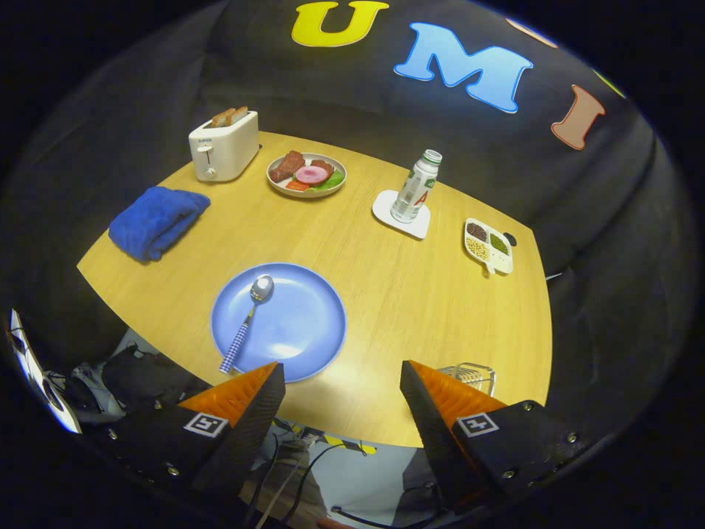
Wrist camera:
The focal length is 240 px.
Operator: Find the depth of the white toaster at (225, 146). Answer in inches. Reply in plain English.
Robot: 16.6 in or so.
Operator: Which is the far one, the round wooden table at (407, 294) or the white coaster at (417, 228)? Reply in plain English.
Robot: It would be the white coaster.
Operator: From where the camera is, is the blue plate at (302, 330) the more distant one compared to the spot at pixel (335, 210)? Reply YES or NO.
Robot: NO
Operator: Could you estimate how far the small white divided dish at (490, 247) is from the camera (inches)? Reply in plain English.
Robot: Estimated at 21.2 in.
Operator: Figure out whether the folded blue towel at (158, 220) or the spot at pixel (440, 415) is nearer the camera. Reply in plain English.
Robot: Going with the spot at pixel (440, 415).
